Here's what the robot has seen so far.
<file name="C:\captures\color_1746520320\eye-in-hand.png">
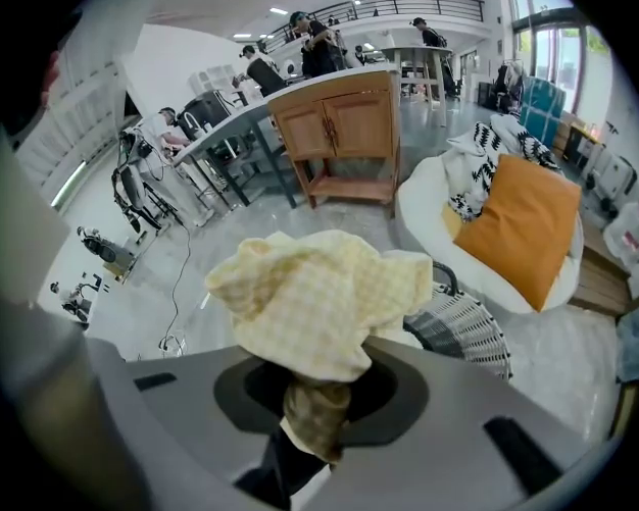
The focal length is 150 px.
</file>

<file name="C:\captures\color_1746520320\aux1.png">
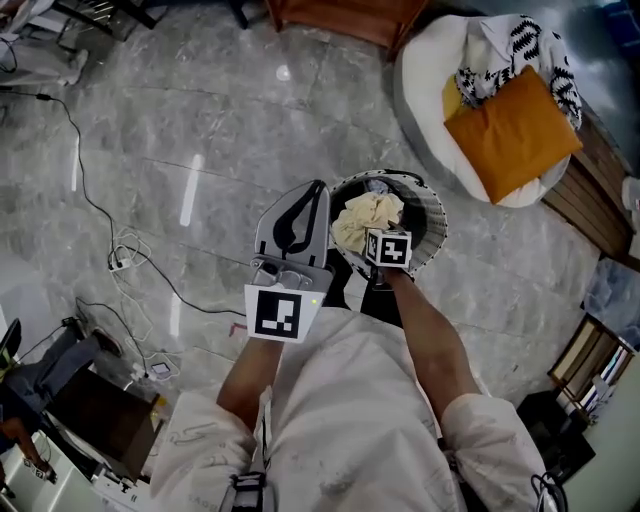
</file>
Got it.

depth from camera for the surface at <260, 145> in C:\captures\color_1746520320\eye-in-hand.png 0.823 m.
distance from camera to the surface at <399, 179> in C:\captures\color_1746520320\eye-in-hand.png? 1.021 m.
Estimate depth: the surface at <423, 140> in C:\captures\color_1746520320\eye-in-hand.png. 0.743 m.
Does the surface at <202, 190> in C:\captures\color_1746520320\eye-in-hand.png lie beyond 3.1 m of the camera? No.
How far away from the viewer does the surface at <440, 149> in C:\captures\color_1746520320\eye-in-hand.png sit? 0.712 m.
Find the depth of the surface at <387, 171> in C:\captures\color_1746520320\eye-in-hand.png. 0.958 m.
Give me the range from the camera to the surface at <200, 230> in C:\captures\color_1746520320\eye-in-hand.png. 1.652 m.
